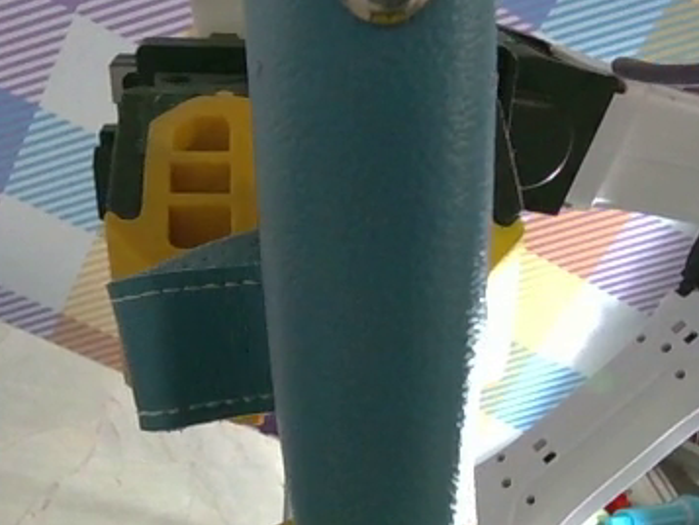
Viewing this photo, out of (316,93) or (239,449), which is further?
(239,449)

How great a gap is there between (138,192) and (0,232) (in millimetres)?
640

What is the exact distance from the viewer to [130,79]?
0.18 m

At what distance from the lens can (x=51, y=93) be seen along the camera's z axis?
667mm

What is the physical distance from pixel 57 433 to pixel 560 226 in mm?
478

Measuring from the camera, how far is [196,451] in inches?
25.33

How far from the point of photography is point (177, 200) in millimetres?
135

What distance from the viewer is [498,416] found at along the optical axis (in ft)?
2.67

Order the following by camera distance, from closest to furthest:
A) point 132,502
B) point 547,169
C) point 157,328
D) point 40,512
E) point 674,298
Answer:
1. point 157,328
2. point 547,169
3. point 674,298
4. point 40,512
5. point 132,502

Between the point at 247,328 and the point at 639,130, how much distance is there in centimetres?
23.9

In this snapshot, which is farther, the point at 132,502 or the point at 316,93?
the point at 132,502

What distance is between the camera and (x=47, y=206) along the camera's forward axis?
70.4 cm

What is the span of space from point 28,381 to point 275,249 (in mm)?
616

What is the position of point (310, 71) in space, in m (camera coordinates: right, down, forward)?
(-0.003, -0.013, 0.051)

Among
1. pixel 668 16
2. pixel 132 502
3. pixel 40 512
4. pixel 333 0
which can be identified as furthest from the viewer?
pixel 668 16

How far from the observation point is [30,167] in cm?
69.0

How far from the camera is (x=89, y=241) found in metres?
0.72

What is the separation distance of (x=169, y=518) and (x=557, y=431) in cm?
28.8

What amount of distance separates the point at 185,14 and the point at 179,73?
0.52m

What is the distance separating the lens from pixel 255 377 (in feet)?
0.36

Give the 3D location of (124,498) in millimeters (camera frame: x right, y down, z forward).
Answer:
(-162, 170, 554)

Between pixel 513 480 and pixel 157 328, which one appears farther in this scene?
pixel 513 480

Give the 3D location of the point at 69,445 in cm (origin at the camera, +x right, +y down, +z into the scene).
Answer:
(-20.8, 13.6, 57.3)
